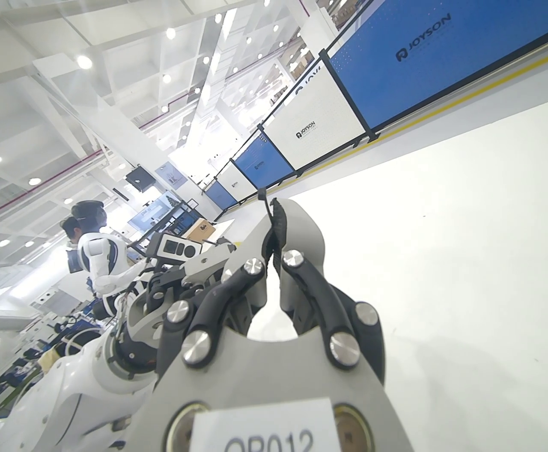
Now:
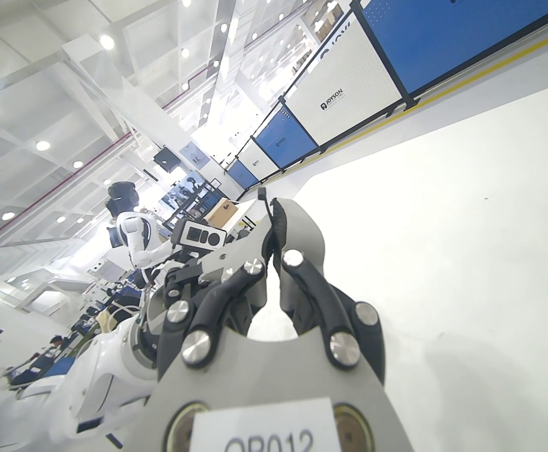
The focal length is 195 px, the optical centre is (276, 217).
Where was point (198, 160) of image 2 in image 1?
[174, 180]
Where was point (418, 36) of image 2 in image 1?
[376, 83]
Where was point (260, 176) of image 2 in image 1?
[239, 198]
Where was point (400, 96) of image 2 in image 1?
[363, 131]
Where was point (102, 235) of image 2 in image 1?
[55, 260]
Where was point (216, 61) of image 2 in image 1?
[197, 89]
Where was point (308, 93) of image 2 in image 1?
[284, 123]
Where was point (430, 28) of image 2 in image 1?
[385, 77]
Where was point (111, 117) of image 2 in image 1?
[80, 134]
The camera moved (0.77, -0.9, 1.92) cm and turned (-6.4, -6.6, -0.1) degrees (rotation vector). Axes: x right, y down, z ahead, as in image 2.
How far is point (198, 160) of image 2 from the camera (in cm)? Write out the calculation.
Same point in image 1: (174, 180)
Lens distortion: small
Corrected for the turn = (174, 180) rotated by (6.4, 6.6, 0.1) degrees = (199, 159)
Disparity in x = 199 - 198 = 1 px, too small to triangulate
Estimated depth ~ 422.9 cm
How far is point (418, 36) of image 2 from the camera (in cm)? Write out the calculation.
Same point in image 1: (376, 83)
Lens distortion: small
Corrected for the turn = (376, 83) rotated by (6.4, 6.6, 0.1) degrees = (418, 36)
Disparity in x = 418 - 418 = 0 px, too small to triangulate
Estimated depth ~ 161.5 cm
